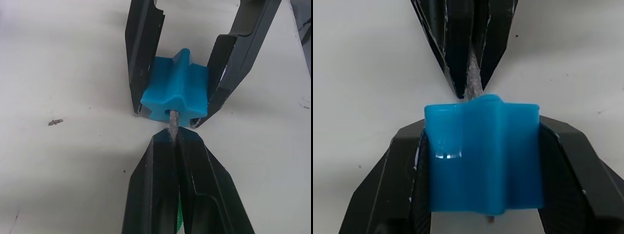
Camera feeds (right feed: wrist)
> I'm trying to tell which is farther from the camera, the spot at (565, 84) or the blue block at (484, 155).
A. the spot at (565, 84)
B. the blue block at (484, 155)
A. the spot at (565, 84)
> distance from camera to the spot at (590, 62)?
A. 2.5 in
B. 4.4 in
B. 4.4 in
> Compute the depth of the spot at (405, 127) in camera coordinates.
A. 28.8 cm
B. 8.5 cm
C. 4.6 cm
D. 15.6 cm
B. 8.5 cm
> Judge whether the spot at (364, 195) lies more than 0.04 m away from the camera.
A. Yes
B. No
A. Yes
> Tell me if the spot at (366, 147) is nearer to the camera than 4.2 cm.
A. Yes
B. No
B. No
